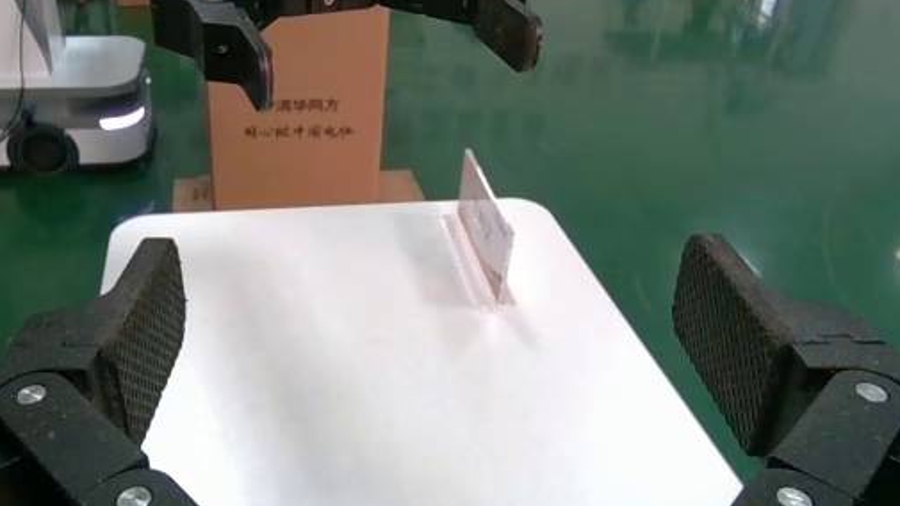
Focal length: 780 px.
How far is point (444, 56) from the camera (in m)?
3.299
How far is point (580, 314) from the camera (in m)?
0.822
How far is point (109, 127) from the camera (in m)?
2.385
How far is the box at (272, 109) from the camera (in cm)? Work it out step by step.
True span: about 37.2 cm
Endpoints: (209, 113), (383, 104)
Apparent span = sqrt((383 - 209)^2 + (113 - 104)^2) = 174 px
Distance from the camera = focal length * true span / apparent span = 780 * 37.2 / 174 = 166.8 cm
